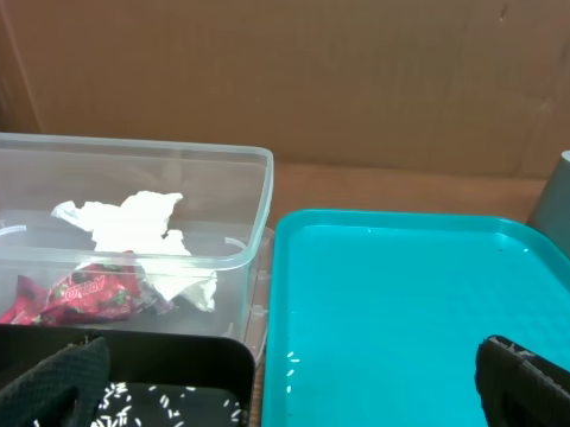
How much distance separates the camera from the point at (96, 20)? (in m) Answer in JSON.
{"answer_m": 0.555}
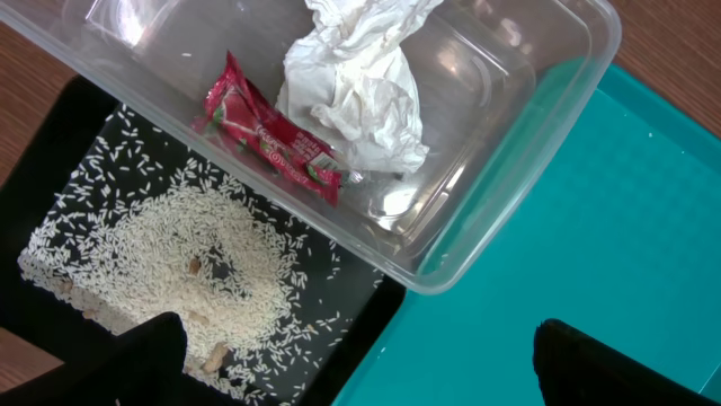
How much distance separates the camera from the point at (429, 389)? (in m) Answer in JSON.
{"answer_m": 0.313}
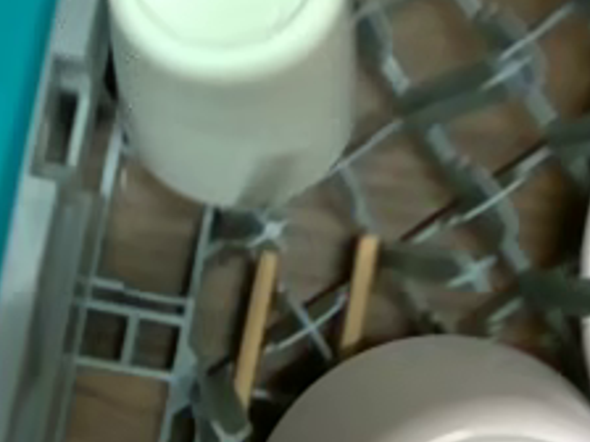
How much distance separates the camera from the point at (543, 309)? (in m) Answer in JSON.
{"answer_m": 0.286}
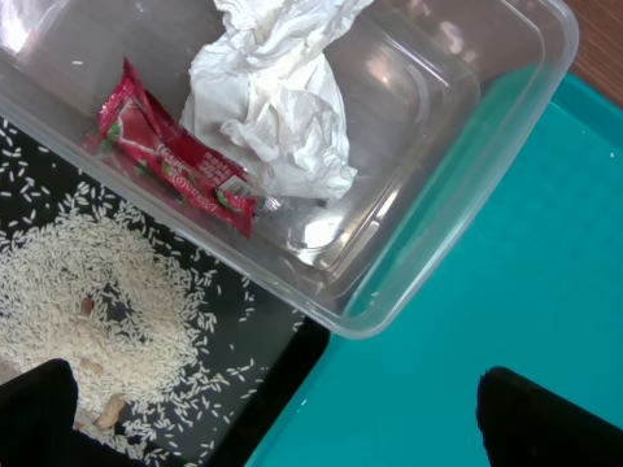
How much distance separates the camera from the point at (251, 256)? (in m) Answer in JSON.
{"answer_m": 0.227}
